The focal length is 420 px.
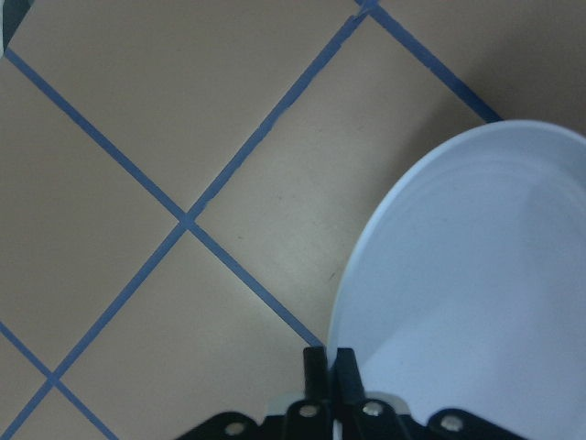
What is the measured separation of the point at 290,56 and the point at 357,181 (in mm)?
116

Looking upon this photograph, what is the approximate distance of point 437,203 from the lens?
213mm

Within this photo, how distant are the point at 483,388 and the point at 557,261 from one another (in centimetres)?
8.0

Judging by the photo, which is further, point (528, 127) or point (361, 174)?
point (361, 174)

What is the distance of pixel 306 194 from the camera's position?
14.35 inches

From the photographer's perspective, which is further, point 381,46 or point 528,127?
point 381,46

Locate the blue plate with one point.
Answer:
(476, 292)

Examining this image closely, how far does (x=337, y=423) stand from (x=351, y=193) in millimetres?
246

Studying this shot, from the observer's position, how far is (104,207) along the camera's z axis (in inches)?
15.91

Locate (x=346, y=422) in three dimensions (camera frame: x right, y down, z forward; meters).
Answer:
(0.015, 0.057, 0.121)

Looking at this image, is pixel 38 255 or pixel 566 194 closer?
pixel 566 194

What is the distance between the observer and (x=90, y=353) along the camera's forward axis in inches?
17.08

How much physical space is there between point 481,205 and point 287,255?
0.191 m

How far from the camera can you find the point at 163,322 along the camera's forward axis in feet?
1.350

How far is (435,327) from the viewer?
0.741ft

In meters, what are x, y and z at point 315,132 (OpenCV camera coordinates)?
(0.017, -0.075, 0.355)

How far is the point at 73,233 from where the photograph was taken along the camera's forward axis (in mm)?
415

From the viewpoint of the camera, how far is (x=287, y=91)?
35.4 cm
